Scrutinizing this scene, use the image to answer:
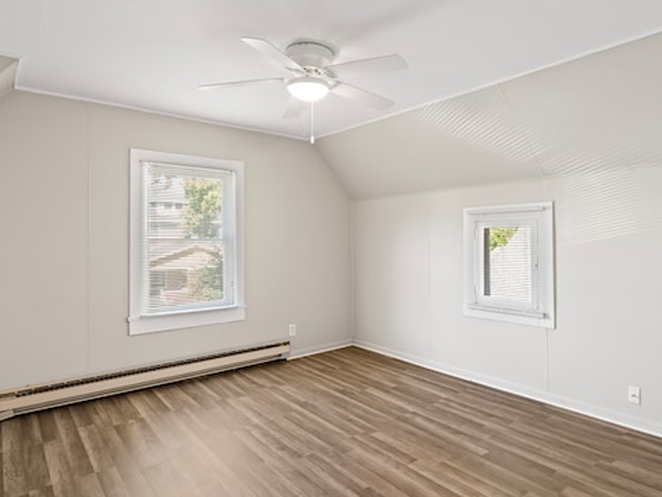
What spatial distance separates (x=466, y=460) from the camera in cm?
267

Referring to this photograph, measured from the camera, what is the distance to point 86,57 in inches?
115

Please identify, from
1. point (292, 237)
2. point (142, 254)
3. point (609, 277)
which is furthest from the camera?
point (292, 237)

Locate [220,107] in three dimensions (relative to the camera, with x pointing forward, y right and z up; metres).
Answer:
(3.99, -1.01, 1.28)

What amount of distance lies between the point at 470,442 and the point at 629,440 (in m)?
1.12

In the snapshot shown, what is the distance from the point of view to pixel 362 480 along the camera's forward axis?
8.07 ft

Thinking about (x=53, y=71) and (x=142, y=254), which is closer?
(x=53, y=71)

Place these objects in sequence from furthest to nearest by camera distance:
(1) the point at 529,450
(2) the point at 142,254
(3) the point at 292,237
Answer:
(3) the point at 292,237 → (2) the point at 142,254 → (1) the point at 529,450

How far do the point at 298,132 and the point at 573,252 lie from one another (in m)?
3.12

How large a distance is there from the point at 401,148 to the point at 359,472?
3.08 m

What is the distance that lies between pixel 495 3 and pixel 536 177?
1979 millimetres

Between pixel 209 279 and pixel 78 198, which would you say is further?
pixel 209 279

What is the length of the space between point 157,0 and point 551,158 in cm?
301

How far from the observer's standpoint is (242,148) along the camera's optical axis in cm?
476

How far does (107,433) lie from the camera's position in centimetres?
314

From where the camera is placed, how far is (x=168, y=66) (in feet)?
9.97

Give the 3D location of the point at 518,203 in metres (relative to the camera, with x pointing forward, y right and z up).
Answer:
(3.87, 1.74, 0.41)

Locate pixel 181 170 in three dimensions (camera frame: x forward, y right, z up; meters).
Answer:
(4.36, -1.49, 0.77)

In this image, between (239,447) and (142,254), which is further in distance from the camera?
(142,254)

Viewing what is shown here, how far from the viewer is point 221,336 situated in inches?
180

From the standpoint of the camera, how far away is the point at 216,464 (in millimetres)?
2692

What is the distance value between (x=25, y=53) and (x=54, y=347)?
2.26 m

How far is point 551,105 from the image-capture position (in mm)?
3082
